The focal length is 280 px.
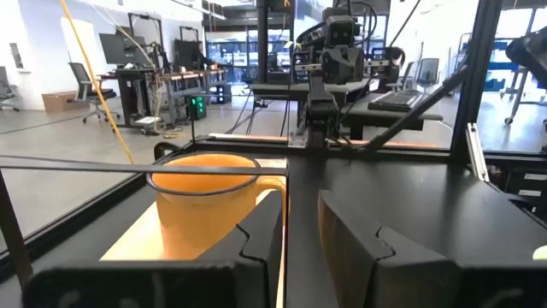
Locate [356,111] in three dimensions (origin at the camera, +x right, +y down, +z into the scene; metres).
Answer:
(0.309, -0.170, 1.052)

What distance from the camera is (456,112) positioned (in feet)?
2.268

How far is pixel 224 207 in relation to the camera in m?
0.252

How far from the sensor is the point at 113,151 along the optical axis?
343.7cm

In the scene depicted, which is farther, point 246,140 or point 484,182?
point 246,140

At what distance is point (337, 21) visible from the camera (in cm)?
49.6

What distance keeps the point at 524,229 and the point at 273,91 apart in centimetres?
94.8

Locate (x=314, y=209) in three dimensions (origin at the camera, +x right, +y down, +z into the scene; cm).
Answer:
(7.1, 9.5, 49.8)

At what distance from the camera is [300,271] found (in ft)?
1.156

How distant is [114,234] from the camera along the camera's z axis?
0.419 m

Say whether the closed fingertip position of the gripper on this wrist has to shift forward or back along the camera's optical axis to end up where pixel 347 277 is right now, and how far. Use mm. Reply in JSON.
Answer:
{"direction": "back", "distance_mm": 34}

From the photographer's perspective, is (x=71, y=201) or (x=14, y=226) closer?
(x=14, y=226)

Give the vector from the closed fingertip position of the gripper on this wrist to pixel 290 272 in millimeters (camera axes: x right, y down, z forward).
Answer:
(8, 128, 241)

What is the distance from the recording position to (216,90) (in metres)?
5.034

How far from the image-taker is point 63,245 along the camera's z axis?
15.40 inches

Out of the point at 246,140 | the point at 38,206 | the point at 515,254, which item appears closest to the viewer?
the point at 515,254

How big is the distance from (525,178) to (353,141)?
435 mm

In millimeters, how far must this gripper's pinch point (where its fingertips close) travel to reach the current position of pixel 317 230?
346

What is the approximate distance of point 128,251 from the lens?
0.320 m

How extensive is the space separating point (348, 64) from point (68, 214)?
521mm

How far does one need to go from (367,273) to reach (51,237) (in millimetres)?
490

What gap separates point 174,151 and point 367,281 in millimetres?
745

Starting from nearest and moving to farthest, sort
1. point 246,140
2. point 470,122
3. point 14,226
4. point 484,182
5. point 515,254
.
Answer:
point 14,226
point 515,254
point 484,182
point 470,122
point 246,140

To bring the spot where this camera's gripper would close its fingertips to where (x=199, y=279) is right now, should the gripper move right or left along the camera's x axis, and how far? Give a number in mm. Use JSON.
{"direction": "left", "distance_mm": 20}

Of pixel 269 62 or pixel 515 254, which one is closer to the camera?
pixel 515 254

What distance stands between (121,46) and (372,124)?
4.213m

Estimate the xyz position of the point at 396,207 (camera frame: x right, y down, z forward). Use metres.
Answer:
(0.217, 0.092, 0.498)
